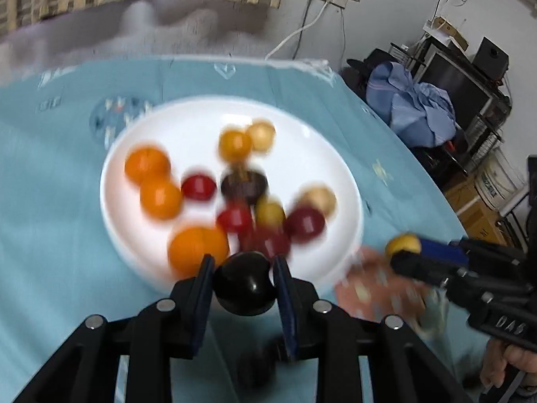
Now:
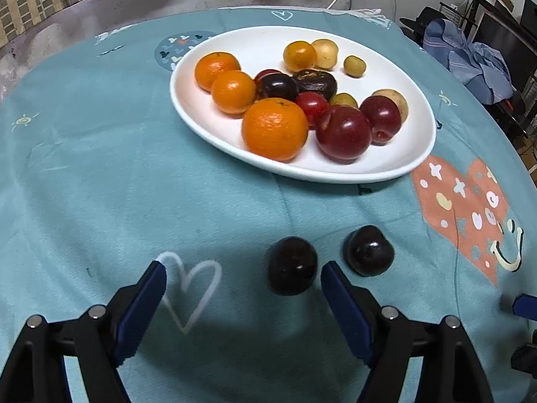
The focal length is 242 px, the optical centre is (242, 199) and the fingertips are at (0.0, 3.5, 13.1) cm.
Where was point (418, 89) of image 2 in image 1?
[349, 174]
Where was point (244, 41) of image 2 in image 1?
[178, 120]
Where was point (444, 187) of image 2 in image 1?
[366, 278]
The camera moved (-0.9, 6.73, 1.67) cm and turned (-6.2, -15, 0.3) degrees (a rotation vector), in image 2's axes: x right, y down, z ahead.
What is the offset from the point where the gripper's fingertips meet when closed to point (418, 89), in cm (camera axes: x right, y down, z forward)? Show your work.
Match in image 1: (349, 174)
Lens distortion: too large to triangulate
Estimated depth ≈ 18.8 cm
Right of the camera ≈ 18.8 cm
Down from the camera ≈ -11.8 cm
Offset = (right, down, depth) - fingertips = (18.8, -11.8, 18.8) - (0.0, 3.5, 13.1) = (18.8, -15.3, 5.7) cm
Is that point where the fingertips would close? no
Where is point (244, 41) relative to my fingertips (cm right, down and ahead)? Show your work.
Match in image 1: (178, 120)
Lens distortion: too large to triangulate
Estimated depth ≈ 24.8 cm
Right of the camera ≈ 0.2 cm
Down from the camera ≈ -19.3 cm
Offset = (right, down, depth) - fingertips = (0.2, -19.3, 24.8) - (0.0, 3.5, 13.1) = (0.2, -22.8, 11.7) cm
Is that point where the fingertips would close? no
